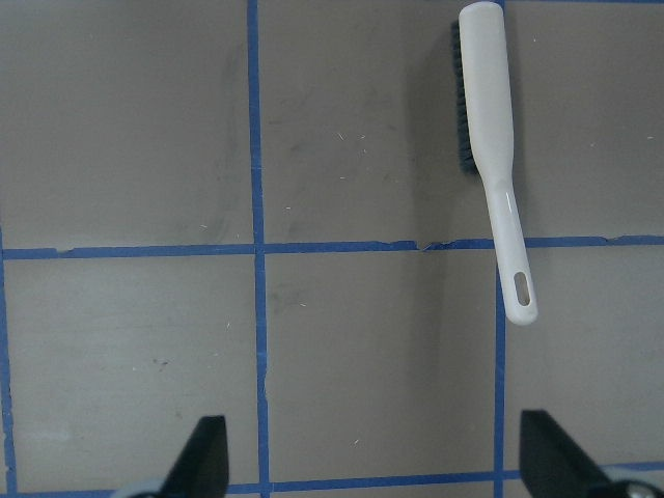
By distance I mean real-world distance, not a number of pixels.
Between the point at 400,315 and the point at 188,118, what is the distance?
0.277 meters

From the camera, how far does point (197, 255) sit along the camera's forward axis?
46.0cm

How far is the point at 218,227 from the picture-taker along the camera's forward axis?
459 mm

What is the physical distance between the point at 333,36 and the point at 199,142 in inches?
6.29

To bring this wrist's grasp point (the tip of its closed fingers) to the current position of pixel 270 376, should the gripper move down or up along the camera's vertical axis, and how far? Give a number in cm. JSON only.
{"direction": "down", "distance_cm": 6.5}

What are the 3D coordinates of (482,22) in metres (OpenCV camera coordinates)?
(0.127, -0.194, 0.407)

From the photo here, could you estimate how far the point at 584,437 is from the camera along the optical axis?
496 millimetres

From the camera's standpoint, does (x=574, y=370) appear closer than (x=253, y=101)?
No

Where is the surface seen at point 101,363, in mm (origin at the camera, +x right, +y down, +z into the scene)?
(-223, 109, 463)

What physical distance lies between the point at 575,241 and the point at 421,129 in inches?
7.48

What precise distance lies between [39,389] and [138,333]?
0.109 m

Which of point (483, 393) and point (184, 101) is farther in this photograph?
point (483, 393)

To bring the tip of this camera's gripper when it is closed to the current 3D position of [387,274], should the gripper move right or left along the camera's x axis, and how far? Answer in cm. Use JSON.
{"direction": "right", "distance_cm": 4.1}

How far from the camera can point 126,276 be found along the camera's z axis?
0.458 meters

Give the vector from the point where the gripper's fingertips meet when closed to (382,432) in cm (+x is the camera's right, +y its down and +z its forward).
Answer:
(3.7, 12.4, 32.3)

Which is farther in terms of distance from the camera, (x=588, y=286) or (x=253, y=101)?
(x=588, y=286)

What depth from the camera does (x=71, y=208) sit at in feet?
1.476

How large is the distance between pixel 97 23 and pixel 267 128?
0.180m

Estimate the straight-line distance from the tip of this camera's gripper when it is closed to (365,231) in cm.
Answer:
31.6

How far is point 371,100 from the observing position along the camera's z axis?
0.457 metres

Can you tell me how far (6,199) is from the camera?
1.462 ft

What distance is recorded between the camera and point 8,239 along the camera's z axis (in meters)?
0.449

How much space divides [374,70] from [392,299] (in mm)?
220

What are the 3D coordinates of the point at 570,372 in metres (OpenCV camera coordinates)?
(0.241, 0.125, 0.490)

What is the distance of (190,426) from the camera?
0.472m
